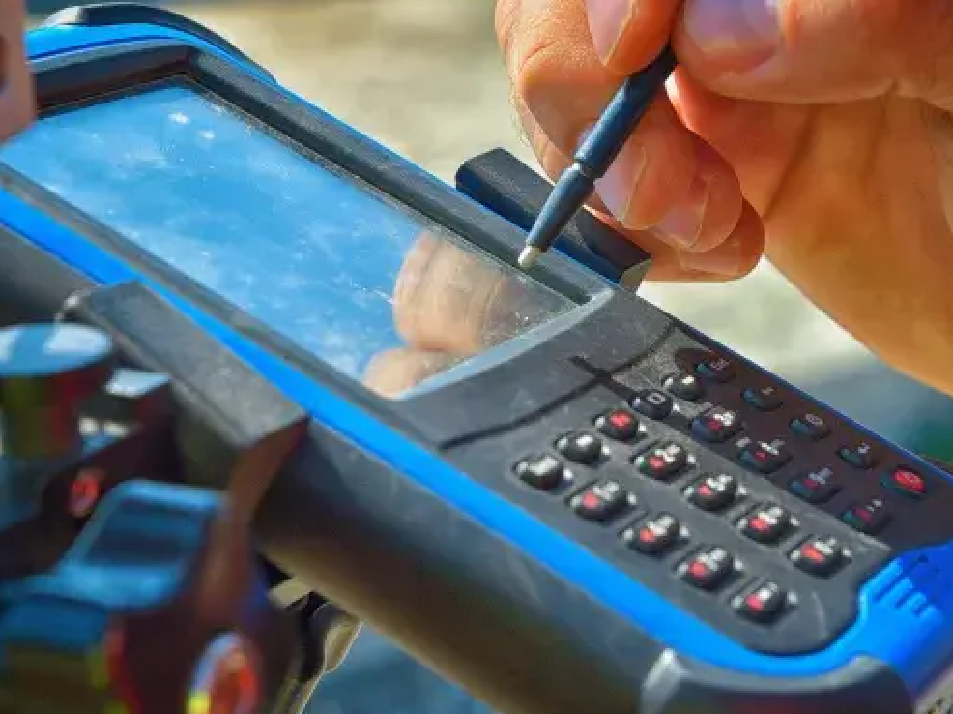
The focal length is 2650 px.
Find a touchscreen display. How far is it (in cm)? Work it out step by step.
Position in the image: (283, 233)
Edges: (39, 122), (515, 337)
Size in pixels = √((515 − 39)² + (337 − 122)²) = 522 px
Actual size ≈ 7.7 cm
Distance from the camera = focal length × actual size ÷ size in pixels = 2650 × 7.7 ÷ 522 = 39.1 cm
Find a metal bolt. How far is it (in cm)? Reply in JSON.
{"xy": [223, 699], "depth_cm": 28.2}
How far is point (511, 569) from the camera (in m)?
0.333
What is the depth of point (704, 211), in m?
0.469
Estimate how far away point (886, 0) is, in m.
0.414
